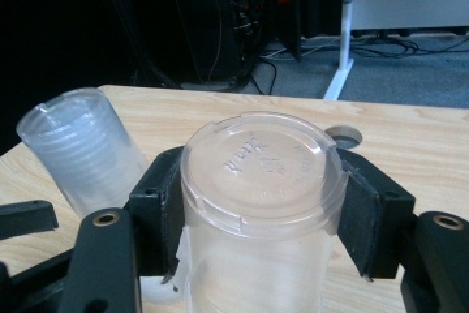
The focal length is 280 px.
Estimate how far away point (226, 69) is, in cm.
165.4
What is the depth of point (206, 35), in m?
1.496
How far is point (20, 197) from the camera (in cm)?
40.7
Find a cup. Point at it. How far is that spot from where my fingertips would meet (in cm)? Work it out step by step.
Where the fingertips would meet: pixel (251, 177), depth ≈ 11.2 cm
Cup: pixel (71, 129), depth ≈ 15.3 cm
Ahead = object depth - fingertip depth = 15.3 - 11.2 = 4.1 cm
Right of the fingertips ≈ -9.5 cm
Down from the fingertips ≈ -2.3 cm
Total distance = sqrt(ahead^2 + right^2 + down^2) = sqrt(4.1^2 + (-9.5)^2 + (-2.3)^2) = 10.6 cm
